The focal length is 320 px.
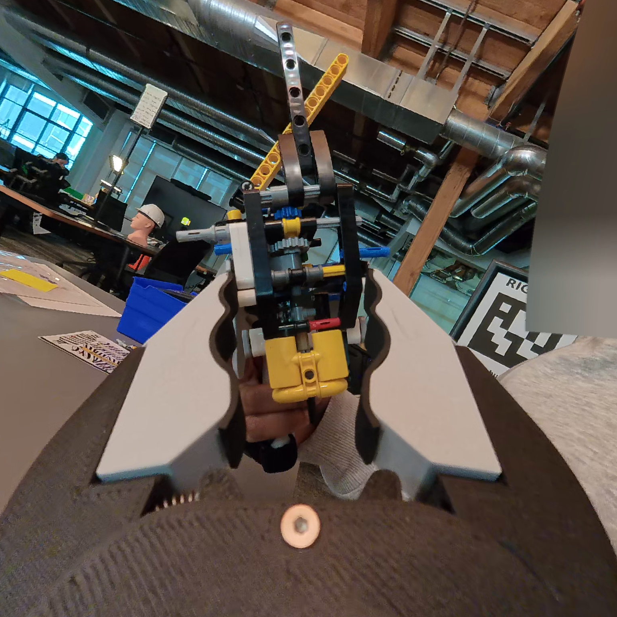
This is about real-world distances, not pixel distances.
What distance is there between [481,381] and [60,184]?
9.635 feet

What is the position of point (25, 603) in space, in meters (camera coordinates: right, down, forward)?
(-0.040, 0.042, 0.046)

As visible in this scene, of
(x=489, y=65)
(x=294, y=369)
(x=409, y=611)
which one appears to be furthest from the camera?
(x=489, y=65)

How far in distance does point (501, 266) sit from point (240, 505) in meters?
0.89

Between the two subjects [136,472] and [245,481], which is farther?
[245,481]

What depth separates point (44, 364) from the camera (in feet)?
1.20

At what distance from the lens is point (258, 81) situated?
4.26 meters

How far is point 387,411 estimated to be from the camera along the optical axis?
0.07m

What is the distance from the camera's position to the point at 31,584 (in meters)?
0.05

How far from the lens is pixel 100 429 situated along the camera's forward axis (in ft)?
0.23

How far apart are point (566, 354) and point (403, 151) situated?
3224 mm

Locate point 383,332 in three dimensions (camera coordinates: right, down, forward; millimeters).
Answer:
(23, 8, 99)

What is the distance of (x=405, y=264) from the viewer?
3.06 meters

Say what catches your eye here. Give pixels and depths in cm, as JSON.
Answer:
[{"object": "long yellow beam", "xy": [316, 96], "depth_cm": 17.2}, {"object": "black-and-white marker board", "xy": [504, 321], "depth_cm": 76.6}, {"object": "instruction sheet", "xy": [4, 275], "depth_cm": 56.7}, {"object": "sticker sheet", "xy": [92, 350], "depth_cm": 45.8}, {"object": "partly built lego model", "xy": [296, 246], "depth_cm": 15.3}, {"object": "black beam", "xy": [293, 88], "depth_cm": 16.4}]

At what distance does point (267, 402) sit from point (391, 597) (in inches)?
7.23

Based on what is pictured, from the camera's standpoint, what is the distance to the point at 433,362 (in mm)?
87

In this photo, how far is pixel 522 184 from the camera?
254.9 cm

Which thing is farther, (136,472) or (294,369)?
(294,369)
